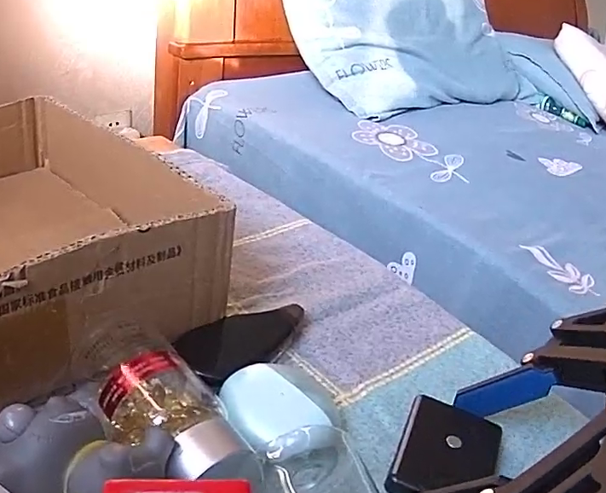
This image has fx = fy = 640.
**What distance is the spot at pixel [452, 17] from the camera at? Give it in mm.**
1417

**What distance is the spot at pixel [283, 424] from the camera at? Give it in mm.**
270

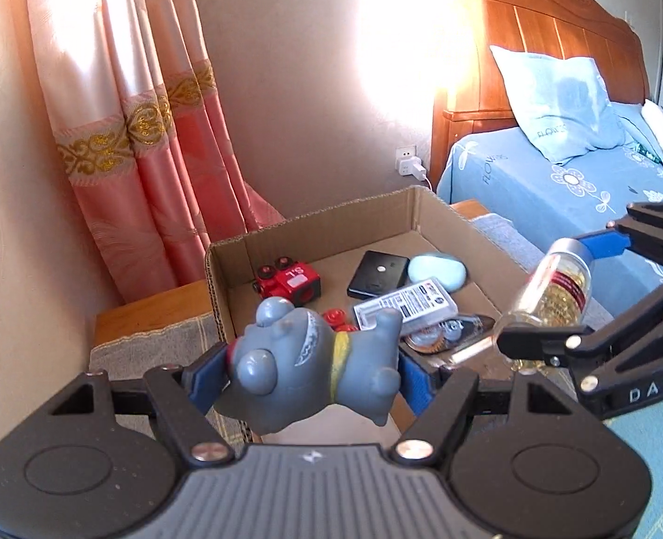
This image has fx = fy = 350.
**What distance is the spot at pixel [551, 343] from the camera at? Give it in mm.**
130

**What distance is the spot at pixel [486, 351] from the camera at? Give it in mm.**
234

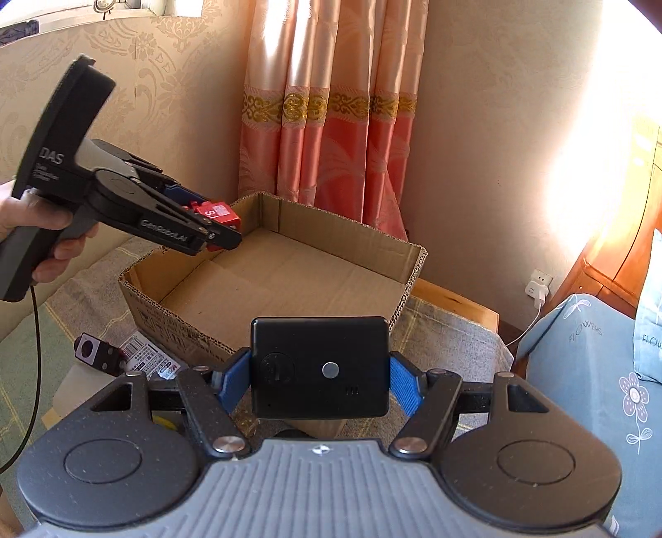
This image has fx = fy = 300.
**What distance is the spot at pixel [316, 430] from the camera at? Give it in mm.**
229

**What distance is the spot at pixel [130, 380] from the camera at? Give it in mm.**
76

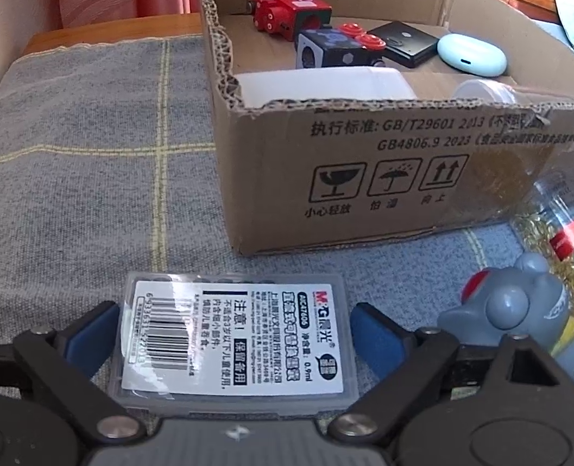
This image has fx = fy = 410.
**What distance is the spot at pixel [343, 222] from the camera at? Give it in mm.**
166

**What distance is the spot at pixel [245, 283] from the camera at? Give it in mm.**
164

